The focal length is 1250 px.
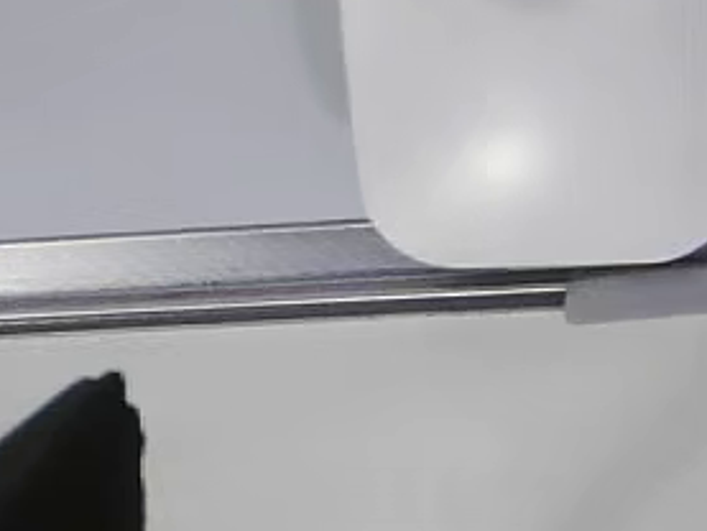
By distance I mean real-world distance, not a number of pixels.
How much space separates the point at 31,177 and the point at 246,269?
0.148 feet

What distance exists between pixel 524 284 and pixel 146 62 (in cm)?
8.2

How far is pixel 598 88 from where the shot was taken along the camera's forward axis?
0.190 meters

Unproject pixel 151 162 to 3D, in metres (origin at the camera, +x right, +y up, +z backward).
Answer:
(-0.038, 0.020, -0.246)

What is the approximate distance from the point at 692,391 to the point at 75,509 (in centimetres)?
16.0

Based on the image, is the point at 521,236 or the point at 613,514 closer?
the point at 521,236

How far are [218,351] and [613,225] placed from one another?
0.095 meters

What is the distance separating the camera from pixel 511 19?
189mm

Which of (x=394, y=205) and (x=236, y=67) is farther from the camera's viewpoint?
(x=236, y=67)

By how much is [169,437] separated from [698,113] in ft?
0.439

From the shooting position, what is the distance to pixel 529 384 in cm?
24.8

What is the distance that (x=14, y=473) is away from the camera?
102 mm

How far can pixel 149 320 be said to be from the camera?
0.849ft

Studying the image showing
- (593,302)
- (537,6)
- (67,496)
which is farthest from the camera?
(593,302)

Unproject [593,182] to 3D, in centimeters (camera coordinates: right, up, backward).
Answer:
(3.8, 1.3, -19.6)

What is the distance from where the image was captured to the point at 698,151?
0.625 ft

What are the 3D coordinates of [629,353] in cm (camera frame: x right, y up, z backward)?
(5.4, -1.7, -24.1)

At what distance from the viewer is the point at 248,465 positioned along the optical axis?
0.266 meters

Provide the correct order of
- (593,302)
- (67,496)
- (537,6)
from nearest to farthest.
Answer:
(67,496) < (537,6) < (593,302)

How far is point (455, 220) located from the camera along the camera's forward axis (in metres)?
0.203

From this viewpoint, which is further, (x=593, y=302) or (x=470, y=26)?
(x=593, y=302)

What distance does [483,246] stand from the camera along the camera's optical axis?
204 mm
